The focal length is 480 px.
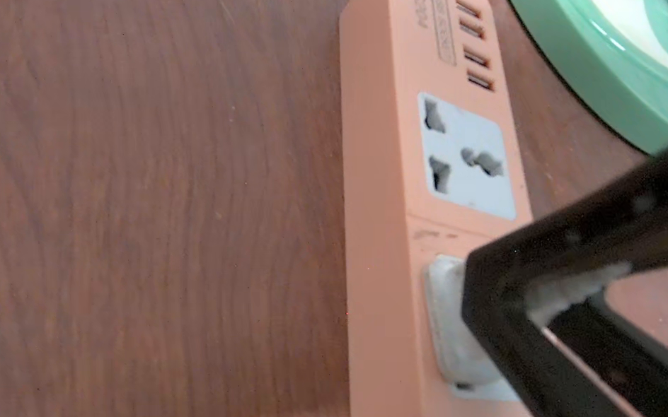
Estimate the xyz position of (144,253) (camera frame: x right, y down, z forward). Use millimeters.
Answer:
(-44, 10, 111)

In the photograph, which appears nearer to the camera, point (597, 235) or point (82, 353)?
point (597, 235)

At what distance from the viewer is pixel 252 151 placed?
0.449 ft

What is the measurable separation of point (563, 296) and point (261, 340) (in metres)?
0.069

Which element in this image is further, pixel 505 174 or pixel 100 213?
pixel 505 174

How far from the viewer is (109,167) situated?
11.5 cm

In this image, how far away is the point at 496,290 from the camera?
8.8 cm

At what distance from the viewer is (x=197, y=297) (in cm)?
11.2

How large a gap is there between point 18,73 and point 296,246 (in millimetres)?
77

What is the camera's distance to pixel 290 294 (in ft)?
0.409

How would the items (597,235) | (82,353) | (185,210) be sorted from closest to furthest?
(597,235) < (82,353) < (185,210)

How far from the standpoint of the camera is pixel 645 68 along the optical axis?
0.831 feet

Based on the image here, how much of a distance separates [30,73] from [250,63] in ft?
0.193

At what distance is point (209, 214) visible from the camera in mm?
123

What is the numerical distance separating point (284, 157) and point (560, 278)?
3.37 inches

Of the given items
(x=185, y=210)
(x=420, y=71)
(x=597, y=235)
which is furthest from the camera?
(x=420, y=71)

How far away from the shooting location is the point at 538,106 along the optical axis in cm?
23.1

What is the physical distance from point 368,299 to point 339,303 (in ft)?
0.036

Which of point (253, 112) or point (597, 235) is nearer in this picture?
point (597, 235)

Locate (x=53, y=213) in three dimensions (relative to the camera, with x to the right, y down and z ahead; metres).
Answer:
(-0.062, 0.001, 0.105)

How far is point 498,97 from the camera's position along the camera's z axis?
0.153m

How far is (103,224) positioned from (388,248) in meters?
0.068

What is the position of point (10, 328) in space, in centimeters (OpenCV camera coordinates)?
(-6.4, 2.3, 9.2)
